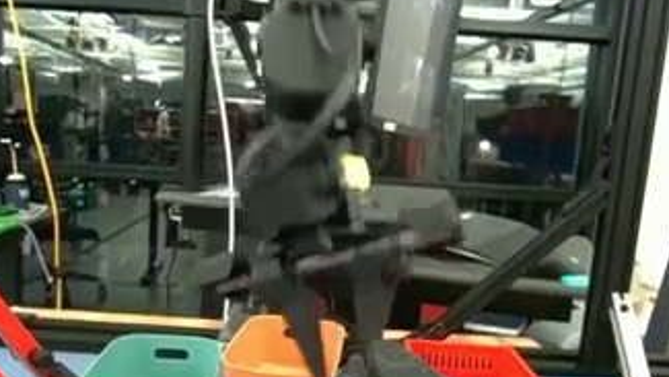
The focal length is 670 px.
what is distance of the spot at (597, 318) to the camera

Maybe 76.8 cm.

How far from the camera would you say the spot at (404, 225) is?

It's roughly 42.2 cm from the lens.

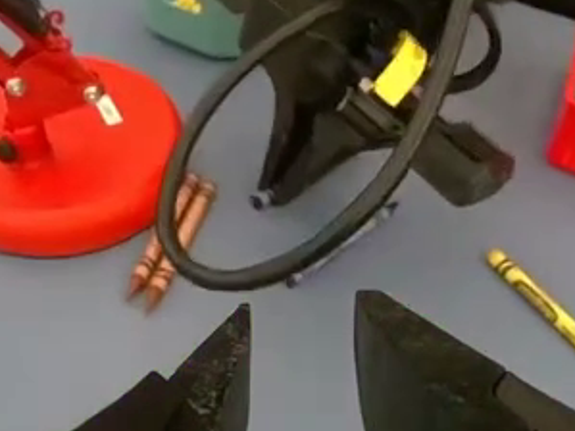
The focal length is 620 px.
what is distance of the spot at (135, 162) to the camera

Maybe 33.4 cm.

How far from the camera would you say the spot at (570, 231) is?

It's roughly 38.7 cm from the lens.

